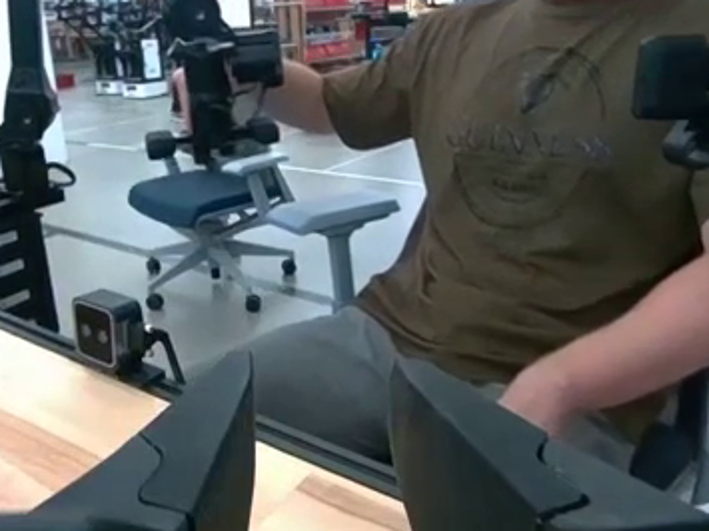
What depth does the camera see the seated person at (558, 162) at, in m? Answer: around 0.599 m
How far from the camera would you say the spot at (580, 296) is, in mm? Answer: around 617 mm
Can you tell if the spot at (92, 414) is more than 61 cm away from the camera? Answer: no
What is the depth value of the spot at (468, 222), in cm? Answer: around 66.7 cm
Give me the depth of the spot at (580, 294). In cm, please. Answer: around 61.7 cm
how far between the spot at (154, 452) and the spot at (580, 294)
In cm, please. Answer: around 59.2 cm
